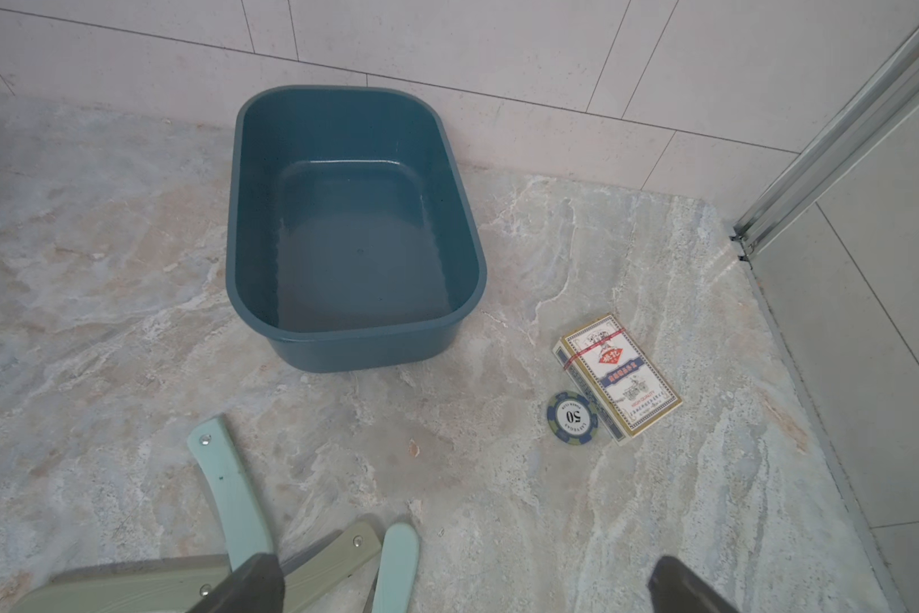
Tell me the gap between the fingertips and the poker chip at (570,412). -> About 217 mm.
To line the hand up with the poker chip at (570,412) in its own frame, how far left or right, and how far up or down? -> Right 82 mm / down 84 mm.
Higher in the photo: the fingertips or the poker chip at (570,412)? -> The poker chip at (570,412).
